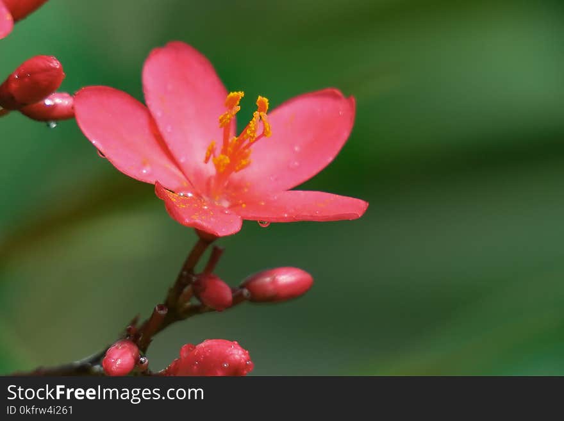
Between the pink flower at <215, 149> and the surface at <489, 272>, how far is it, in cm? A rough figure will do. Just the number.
5
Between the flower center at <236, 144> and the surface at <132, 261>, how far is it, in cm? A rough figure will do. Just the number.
4
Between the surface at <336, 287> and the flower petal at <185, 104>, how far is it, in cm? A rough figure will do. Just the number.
4
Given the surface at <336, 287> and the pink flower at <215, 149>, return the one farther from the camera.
surface at <336, 287>
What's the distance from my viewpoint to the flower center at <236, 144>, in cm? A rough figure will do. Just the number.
10
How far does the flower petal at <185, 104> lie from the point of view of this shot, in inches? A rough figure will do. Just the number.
4
